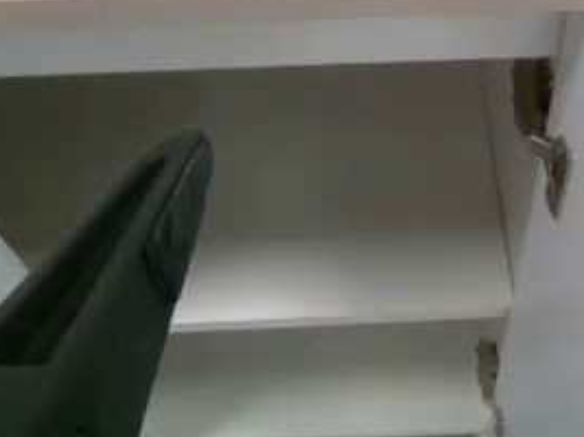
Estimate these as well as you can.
Guess how far the spot at pixel column 110, row 60 is from the lens.
Answer: Roughly 34.1 centimeters from the viewpoint.
How do the spot at pixel column 421, row 411 and the spot at pixel column 71, row 40 compare, which is closer to the camera?
Answer: The spot at pixel column 71, row 40, it seems.
Please compare the spot at pixel column 508, row 3 and the spot at pixel column 534, row 213 and say which is nearer to the camera.
Answer: Should be the spot at pixel column 508, row 3.
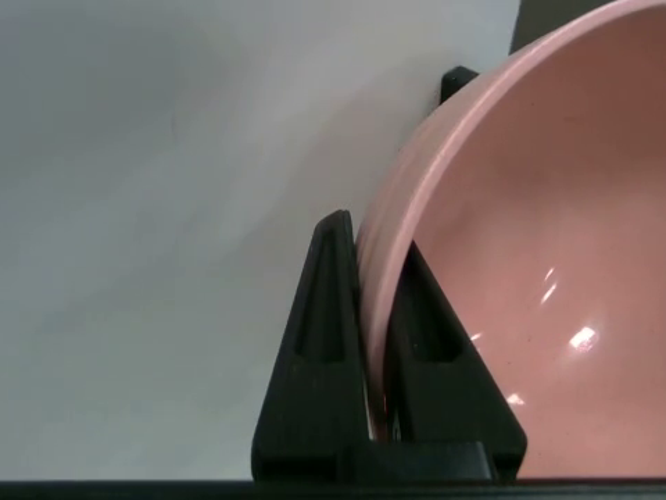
Guess how far the bowl at pixel column 580, row 278 is from the lens.
Answer: Roughly 15.9 centimeters from the viewpoint.
How do the spot at pixel column 483, row 410 and the spot at pixel column 33, row 457 compare, which is closer to the camera?
Answer: The spot at pixel column 483, row 410, it seems.
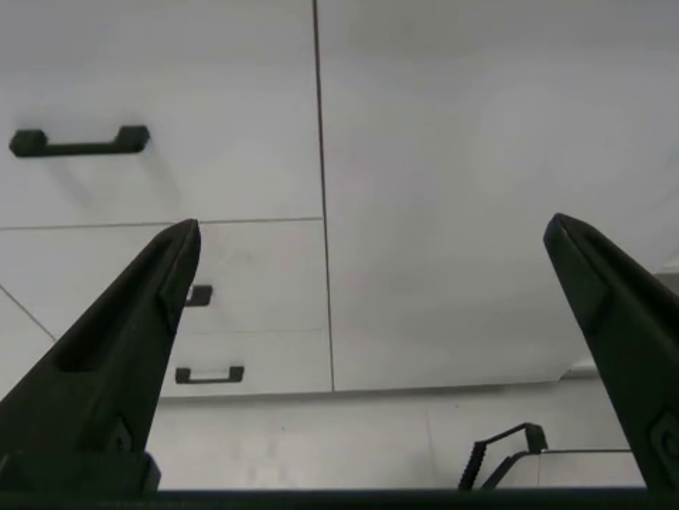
Guess how far the spot at pixel column 508, row 361 is from the lens.
Answer: Roughly 70.2 centimeters from the viewpoint.
